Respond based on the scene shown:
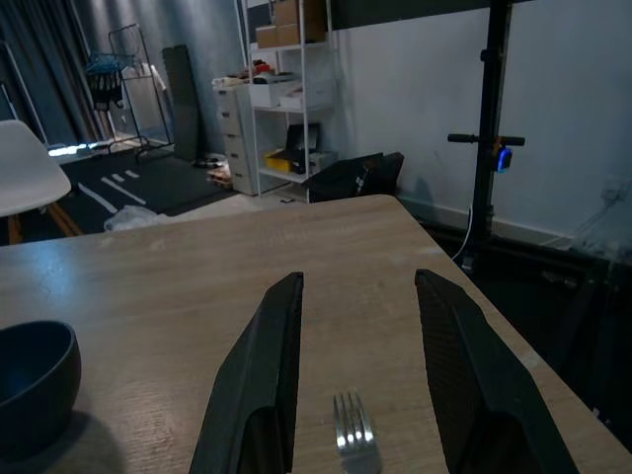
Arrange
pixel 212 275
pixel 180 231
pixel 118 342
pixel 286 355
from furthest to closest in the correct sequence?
pixel 180 231 > pixel 212 275 > pixel 118 342 > pixel 286 355

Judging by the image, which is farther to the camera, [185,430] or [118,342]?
[118,342]

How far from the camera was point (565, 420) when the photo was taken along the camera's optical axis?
26.4 centimetres

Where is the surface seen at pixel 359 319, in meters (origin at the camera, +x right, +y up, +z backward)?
(0.037, -0.078, -0.378)

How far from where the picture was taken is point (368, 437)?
264mm

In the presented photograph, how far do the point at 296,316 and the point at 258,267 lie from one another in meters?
0.406

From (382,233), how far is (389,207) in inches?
3.38

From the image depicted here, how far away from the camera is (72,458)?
0.889ft

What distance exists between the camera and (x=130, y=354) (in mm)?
363

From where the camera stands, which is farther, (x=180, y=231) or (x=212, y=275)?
(x=180, y=231)

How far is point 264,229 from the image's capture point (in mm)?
583

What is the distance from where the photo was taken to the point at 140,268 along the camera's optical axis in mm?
514

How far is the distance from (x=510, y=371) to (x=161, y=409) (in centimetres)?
29.7

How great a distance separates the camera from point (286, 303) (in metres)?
0.087

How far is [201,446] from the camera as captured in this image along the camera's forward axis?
64 mm

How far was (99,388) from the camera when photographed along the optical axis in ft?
1.073

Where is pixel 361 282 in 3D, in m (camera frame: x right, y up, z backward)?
(0.045, -0.050, -0.434)

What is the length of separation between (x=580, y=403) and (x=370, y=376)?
142 millimetres

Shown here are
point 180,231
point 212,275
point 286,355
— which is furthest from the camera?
point 180,231

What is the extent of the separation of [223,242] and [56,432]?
319 millimetres

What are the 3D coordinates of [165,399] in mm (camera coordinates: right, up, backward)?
(-120, -126, -310)

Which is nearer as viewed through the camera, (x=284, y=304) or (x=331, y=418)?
(x=284, y=304)
